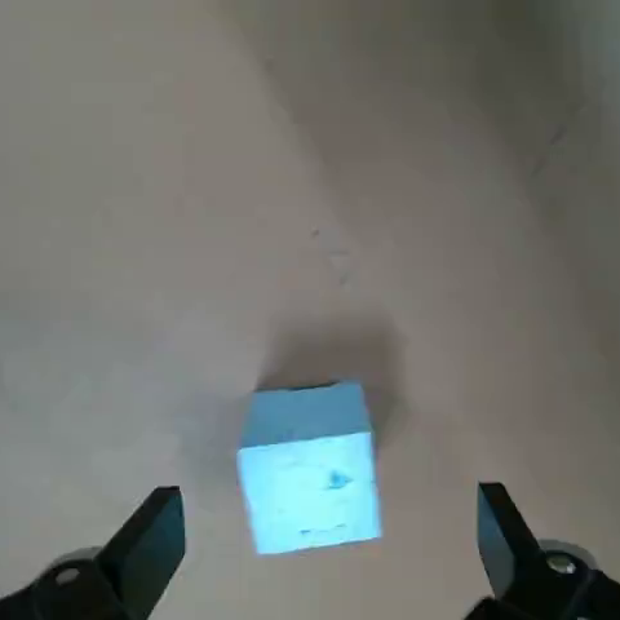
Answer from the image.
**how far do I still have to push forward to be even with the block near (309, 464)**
About 3 in

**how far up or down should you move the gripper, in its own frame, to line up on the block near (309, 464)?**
1 in down

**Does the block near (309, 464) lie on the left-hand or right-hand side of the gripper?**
Left

